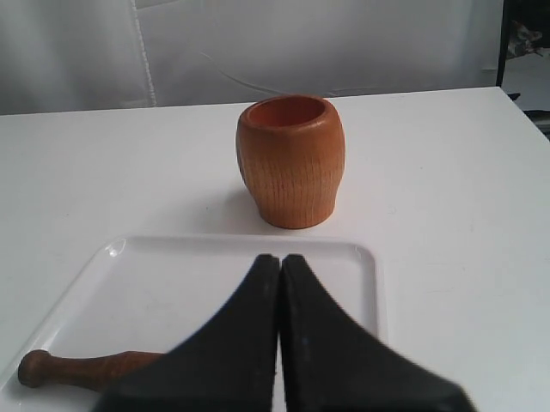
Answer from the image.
more distant of pixel (296, 209) / pixel (28, 93) ... pixel (28, 93)
nearest to cam (pixel (457, 311)|pixel (298, 64)) ... pixel (457, 311)
pixel (94, 393) depth value (millimetres) ... 296
pixel (290, 65) z distance from camera (millimetres) ... 757
depth reading for pixel (259, 94) (millimetres) ... 790
